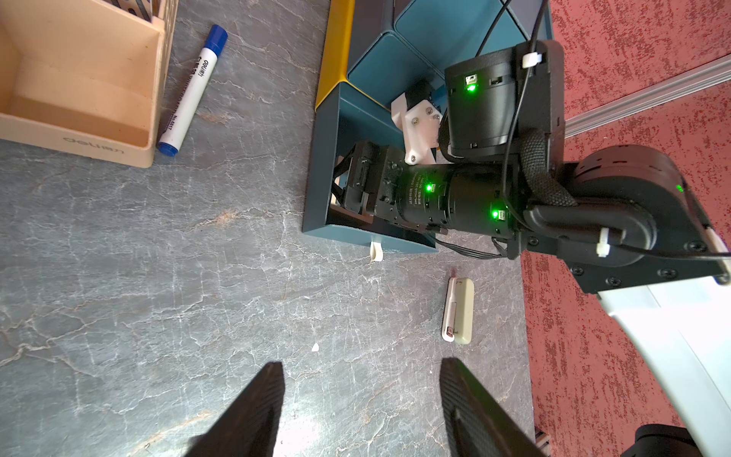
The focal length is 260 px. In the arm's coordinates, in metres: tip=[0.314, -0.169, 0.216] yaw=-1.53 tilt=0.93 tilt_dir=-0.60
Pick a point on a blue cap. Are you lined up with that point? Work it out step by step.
Blue cap: at (217, 39)
Going straight down, the gripper lands at: (231, 320)
Offset right in the picture: about -0.046 m
Offset up in the picture: about 0.268 m
Picture right, in the arm's axes = (cos(yaw), sin(yaw)) = (cos(-1.53), sin(-1.53)) = (0.041, -0.999)
Picture up, in the arm's axes = (-sin(yaw), cos(yaw)) = (0.999, 0.041)
Move = offset right * picture right + offset up * picture up = -0.046 * (0.041, -0.999) + 0.268 * (0.999, 0.041) = (0.266, 0.057) m
New position = tip + move = (0.314, -0.169) + (0.266, 0.057) = (0.580, -0.112) m
Distance to move = sqrt(0.266^2 + 0.057^2) = 0.272 m
Lined up (within 0.02 m)? 0.272 >= 0.02, so no
